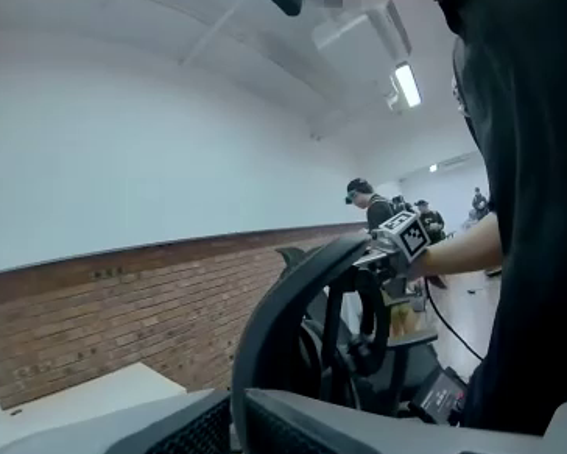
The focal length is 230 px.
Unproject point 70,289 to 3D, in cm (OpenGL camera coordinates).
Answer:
(-113.7, -29.3, -92.3)

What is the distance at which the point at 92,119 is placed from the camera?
3.825 feet

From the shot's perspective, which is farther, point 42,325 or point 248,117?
point 248,117

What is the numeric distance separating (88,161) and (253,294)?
1573mm

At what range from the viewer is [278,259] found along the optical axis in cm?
232.1

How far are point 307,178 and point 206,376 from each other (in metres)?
2.521

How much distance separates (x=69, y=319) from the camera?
0.867 m

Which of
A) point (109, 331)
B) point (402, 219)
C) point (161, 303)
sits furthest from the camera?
point (161, 303)

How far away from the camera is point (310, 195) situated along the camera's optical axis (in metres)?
3.000

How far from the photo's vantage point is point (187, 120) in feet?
5.871

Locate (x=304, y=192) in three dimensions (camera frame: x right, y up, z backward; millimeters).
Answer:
(255, 416, -2911)

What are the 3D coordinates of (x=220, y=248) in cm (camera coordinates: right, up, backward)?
(-49.6, -16.5, -180.8)

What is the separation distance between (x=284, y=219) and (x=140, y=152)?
1474 millimetres

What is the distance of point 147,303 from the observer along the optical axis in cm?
123.8

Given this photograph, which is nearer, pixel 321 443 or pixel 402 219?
pixel 321 443

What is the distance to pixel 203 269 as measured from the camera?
1632 millimetres

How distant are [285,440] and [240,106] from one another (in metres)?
2.752

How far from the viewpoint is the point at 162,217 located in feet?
4.581

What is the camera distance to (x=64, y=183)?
0.959 m

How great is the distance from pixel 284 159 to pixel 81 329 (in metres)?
2.520

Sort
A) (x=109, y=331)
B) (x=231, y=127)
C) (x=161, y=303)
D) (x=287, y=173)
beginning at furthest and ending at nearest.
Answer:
(x=287, y=173), (x=231, y=127), (x=161, y=303), (x=109, y=331)

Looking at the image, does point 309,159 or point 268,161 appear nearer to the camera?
point 268,161

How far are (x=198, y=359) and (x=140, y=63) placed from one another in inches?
93.05
